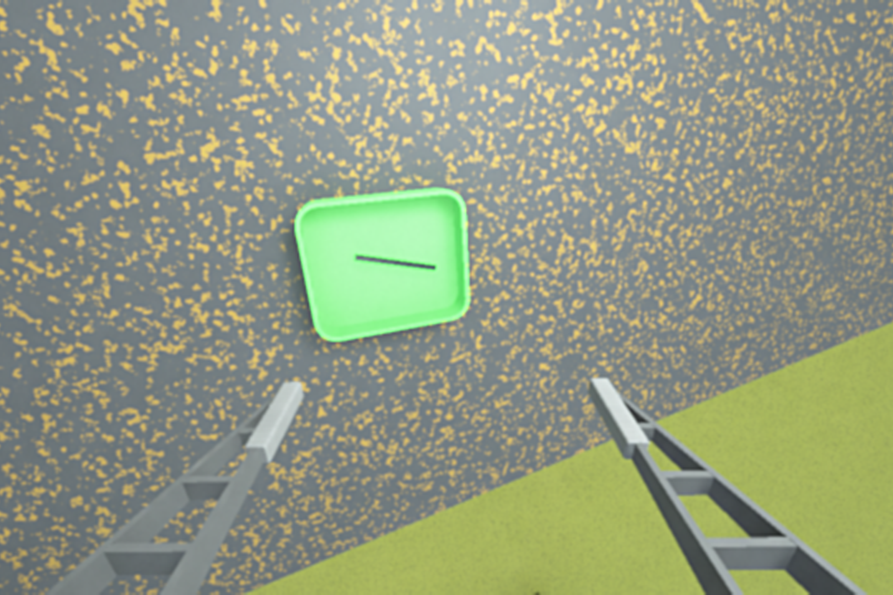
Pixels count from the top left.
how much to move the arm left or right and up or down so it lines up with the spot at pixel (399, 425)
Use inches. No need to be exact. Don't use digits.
left: two inches, down: eight inches
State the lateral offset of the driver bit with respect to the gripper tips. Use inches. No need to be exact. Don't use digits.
left: two inches
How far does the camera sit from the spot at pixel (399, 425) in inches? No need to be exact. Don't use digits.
seventeen inches
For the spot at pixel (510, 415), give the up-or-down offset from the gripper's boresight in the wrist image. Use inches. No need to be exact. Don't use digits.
down: nine inches
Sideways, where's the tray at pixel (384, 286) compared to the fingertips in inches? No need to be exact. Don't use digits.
left: two inches
